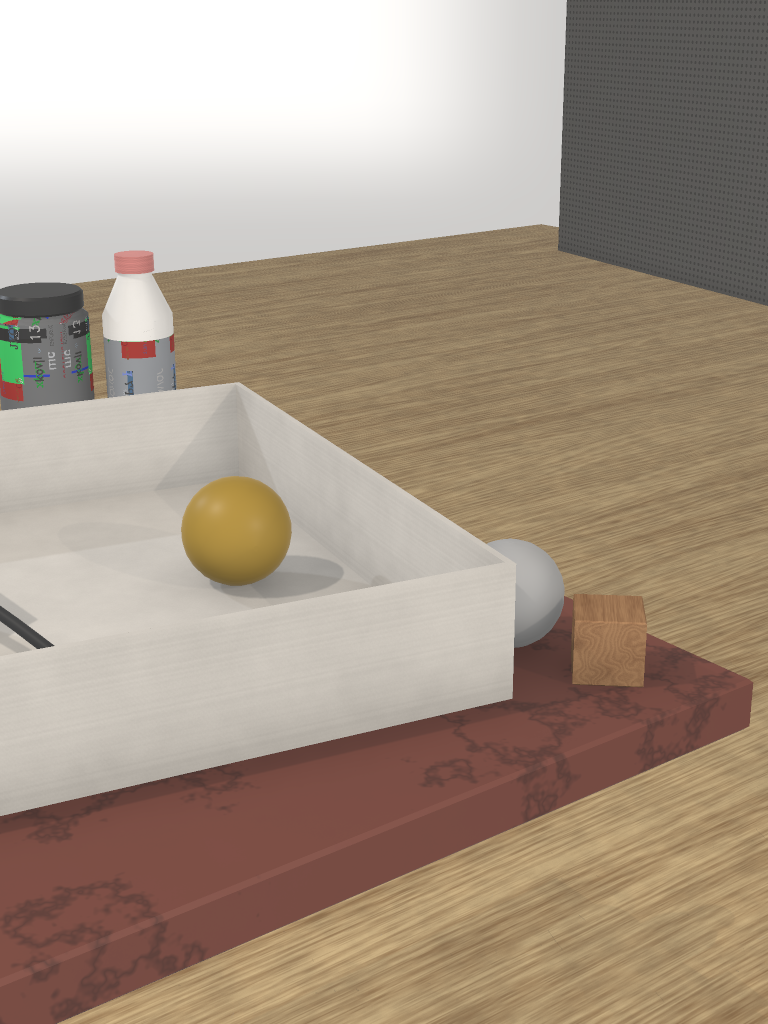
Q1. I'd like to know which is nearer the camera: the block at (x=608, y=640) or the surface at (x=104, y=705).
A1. The nearer to the camera, of the block at (x=608, y=640) and the surface at (x=104, y=705), is the surface at (x=104, y=705).

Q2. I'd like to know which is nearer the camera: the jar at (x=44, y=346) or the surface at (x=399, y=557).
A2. The nearer to the camera, of the jar at (x=44, y=346) and the surface at (x=399, y=557), is the surface at (x=399, y=557).

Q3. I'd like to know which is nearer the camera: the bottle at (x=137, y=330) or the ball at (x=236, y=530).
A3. The nearer to the camera, of the bottle at (x=137, y=330) and the ball at (x=236, y=530), is the ball.

